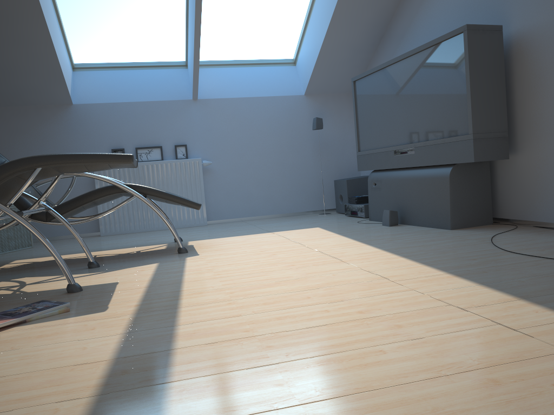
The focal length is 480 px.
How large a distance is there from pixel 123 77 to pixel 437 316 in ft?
16.7

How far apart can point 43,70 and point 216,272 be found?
3437 millimetres

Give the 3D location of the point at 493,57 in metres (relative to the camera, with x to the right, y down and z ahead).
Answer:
(1.52, -1.06, 3.38)

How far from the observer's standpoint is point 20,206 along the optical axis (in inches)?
130

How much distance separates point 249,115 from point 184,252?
2.77m

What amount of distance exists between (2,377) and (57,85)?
4.39 m

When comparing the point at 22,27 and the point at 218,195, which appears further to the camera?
the point at 218,195

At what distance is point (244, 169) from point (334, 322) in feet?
14.4

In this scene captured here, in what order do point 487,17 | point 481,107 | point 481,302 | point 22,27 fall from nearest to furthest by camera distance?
point 481,302, point 481,107, point 487,17, point 22,27

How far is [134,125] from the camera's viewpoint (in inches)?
218

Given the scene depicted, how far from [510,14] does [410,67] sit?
806mm

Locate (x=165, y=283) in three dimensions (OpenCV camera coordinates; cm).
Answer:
(-58, 39, 247)

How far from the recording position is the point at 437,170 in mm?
3730

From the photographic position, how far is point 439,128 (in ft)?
12.1

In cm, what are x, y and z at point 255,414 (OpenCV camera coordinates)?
(-5, 44, 102)

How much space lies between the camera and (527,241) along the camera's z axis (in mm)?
2858

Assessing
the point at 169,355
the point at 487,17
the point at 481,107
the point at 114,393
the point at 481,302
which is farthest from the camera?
the point at 487,17

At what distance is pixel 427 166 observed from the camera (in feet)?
12.9

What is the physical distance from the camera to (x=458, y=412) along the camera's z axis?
97cm

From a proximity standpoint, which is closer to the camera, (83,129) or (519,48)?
(519,48)

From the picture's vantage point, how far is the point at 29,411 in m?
1.13

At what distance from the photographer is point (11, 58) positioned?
461 centimetres
